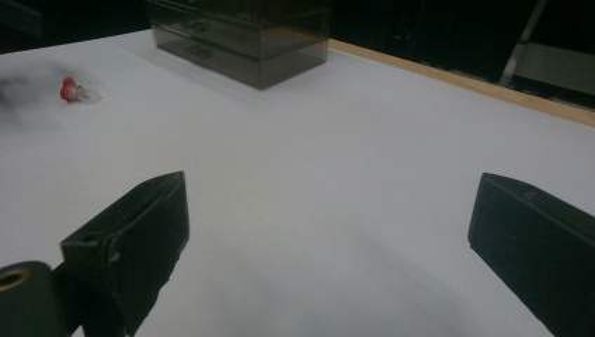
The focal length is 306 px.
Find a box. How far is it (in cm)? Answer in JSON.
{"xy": [246, 35], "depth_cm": 33.3}
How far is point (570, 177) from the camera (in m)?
0.247
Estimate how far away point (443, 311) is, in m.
0.158
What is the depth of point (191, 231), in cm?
19.6
